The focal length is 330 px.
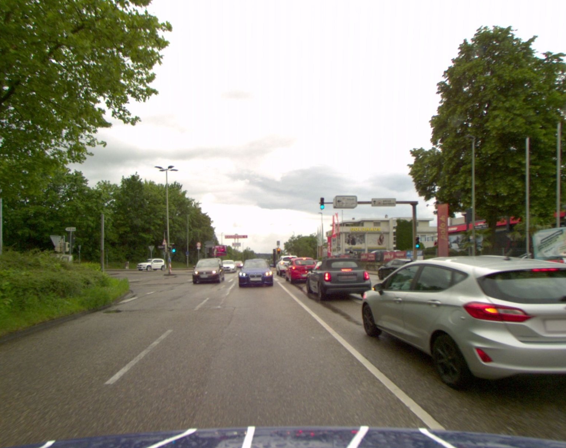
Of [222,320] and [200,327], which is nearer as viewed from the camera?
[200,327]

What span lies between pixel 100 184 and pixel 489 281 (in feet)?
198

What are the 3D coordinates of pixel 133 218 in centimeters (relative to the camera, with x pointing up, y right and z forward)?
(90, -2464, 5281)

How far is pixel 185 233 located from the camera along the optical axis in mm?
62616

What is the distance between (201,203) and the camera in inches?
3028

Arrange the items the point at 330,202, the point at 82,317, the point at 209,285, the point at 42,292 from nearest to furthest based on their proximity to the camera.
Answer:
the point at 42,292, the point at 82,317, the point at 209,285, the point at 330,202

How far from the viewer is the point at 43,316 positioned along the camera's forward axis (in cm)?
768

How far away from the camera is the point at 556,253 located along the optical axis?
16783 millimetres

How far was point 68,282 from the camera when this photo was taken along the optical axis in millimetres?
9955

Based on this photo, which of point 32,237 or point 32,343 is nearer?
point 32,343

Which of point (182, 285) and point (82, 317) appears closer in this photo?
point (82, 317)

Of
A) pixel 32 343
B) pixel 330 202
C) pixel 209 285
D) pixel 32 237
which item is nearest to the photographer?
pixel 32 343

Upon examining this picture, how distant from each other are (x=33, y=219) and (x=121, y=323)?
40.2 metres

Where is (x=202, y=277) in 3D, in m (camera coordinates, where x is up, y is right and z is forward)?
(-3.35, -5.13, 20.23)

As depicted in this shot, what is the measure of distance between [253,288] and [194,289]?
3215 mm

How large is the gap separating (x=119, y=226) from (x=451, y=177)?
4636 cm

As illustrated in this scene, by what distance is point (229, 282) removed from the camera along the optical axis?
72.4 feet

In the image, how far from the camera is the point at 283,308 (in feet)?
34.2

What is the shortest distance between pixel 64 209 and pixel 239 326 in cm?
4217

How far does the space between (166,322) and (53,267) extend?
6.79 metres

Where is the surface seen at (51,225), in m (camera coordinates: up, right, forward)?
(-0.23, -28.98, 39.22)

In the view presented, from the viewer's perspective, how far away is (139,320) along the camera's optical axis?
345 inches

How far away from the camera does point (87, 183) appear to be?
4674 cm
